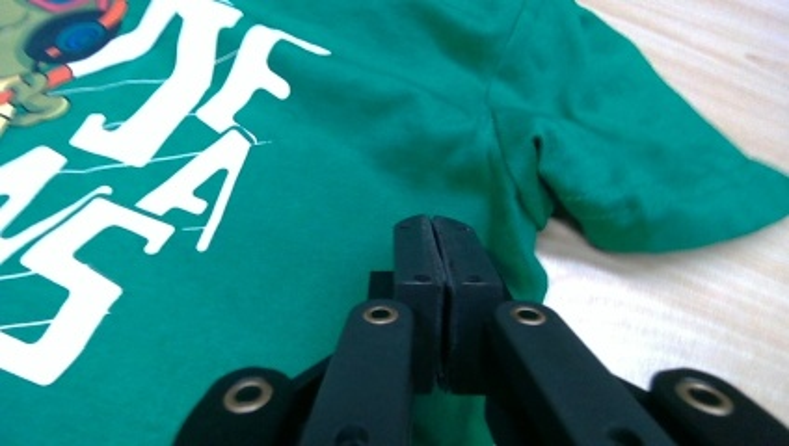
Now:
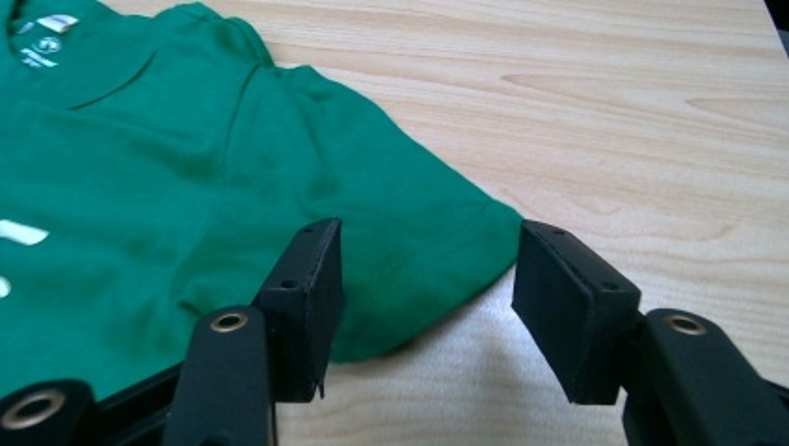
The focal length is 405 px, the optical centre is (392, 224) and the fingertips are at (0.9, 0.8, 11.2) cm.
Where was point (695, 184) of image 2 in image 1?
out of view
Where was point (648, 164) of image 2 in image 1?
out of view
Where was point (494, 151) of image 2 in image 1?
[735, 121]
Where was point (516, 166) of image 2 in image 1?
[760, 141]
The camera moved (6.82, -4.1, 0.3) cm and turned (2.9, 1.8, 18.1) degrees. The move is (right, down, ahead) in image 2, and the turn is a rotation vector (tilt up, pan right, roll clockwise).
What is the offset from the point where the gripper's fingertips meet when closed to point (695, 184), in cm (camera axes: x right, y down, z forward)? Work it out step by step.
In image 1: out of view, so can't triangulate
Depth ~ 14.2 cm
Right of the camera = (x - centre x) * depth / focal length = (695 - 392) * 14.2 / 405 = 10.6 cm
Down from the camera = (y - centre y) * depth / focal length = (184 - 224) * 14.2 / 405 = -1.4 cm
Offset = (right, down, depth) - fingertips = (10.6, -1.4, 14.2) - (0.9, 0.8, 11.2) = (9.7, -2.2, 3.0) cm
Between the fingers? no
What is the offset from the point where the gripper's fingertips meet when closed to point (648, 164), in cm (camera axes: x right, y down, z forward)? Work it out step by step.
In image 1: out of view, so can't triangulate
Depth ~ 14.8 cm
Right of the camera = (x - centre x) * depth / focal length = (648 - 392) * 14.8 / 405 = 9.4 cm
Down from the camera = (y - centre y) * depth / focal length = (164 - 224) * 14.8 / 405 = -2.2 cm
Offset = (right, down, depth) - fingertips = (9.4, -2.2, 14.8) - (0.9, 0.8, 11.2) = (8.5, -3.0, 3.6) cm
Between the fingers? no
